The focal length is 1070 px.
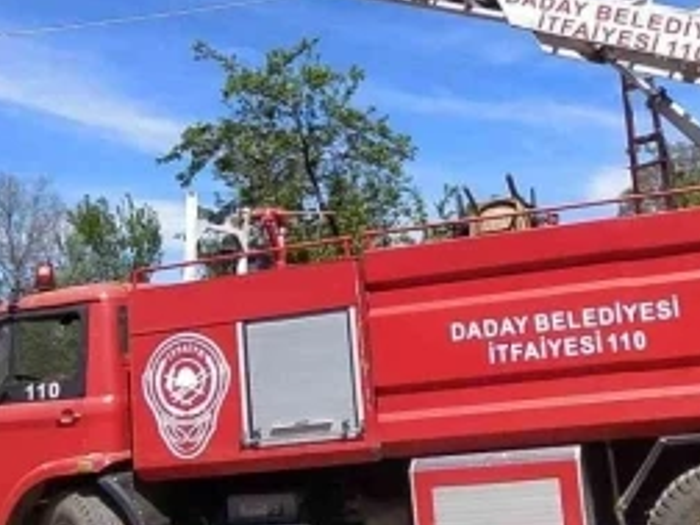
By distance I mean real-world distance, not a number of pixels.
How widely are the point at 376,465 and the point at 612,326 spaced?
1939 millimetres

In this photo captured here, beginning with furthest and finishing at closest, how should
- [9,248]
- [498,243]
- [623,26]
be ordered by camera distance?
[9,248] > [623,26] > [498,243]

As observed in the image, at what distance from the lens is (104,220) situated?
29.2 metres

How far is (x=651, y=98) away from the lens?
7987 mm

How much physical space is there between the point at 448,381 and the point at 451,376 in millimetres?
41

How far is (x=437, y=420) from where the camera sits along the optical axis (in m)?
6.48

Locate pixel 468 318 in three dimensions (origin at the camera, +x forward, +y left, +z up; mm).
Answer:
(6427, -724, -330)

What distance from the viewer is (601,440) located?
6118mm

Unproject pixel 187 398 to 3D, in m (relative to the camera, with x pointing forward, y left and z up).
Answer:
(7.36, 1.07, -0.90)

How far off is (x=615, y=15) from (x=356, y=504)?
4001 millimetres

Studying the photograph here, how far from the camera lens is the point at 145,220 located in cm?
2872

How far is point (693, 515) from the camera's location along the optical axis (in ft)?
19.0

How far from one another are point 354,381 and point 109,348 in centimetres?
198

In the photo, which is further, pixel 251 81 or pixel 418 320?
pixel 251 81

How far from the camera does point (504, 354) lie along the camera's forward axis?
20.7ft

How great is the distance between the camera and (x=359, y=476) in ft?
23.6

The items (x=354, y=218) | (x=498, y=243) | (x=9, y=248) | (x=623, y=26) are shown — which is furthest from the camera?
(x=9, y=248)

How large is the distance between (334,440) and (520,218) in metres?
1.82

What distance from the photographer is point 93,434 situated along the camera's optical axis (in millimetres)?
7689

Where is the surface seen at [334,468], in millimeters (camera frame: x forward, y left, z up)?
(7223, 80, -1352)

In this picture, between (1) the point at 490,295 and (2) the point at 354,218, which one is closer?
(1) the point at 490,295

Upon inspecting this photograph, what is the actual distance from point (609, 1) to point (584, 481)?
3739mm

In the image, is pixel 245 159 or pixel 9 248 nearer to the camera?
pixel 245 159
